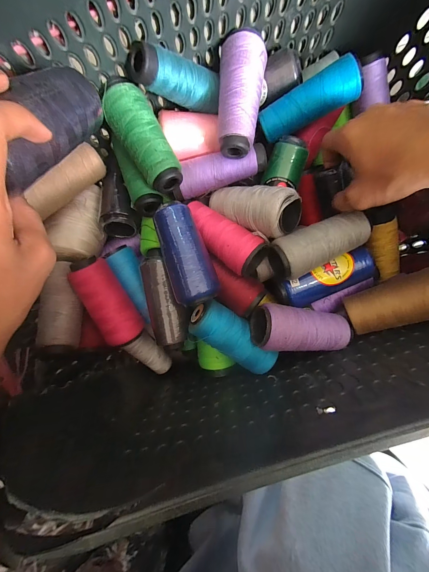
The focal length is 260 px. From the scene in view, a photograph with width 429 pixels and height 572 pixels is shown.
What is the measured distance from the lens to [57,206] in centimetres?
29.8

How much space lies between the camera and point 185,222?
28.8 cm

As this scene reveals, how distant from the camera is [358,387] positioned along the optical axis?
232 mm

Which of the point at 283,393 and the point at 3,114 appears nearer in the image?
the point at 3,114

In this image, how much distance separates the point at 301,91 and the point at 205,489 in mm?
389

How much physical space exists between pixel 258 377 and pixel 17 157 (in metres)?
0.30

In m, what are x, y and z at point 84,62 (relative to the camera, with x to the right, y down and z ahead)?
(-0.120, -0.207, 0.241)

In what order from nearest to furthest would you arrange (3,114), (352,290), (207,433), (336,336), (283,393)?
(3,114)
(207,433)
(283,393)
(336,336)
(352,290)

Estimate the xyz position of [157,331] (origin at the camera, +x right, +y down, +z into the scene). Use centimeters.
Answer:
(-6.8, 5.5, 31.4)

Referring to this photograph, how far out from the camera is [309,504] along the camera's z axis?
0.703 ft

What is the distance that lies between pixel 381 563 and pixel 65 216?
421 mm

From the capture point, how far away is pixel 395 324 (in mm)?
292

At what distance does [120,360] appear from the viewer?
0.38m

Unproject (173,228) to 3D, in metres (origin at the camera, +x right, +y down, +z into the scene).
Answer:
(-0.045, -0.062, 0.283)

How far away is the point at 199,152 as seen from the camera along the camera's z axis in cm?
31.0

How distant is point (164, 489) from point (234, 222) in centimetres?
25.8

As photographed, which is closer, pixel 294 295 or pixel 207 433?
pixel 207 433

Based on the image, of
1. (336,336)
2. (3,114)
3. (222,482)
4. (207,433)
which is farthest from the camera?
(336,336)

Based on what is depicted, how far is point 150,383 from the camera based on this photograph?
39.4cm

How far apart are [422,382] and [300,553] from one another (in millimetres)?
157

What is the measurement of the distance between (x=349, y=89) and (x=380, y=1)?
0.10 metres

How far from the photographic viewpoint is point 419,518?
0.688ft
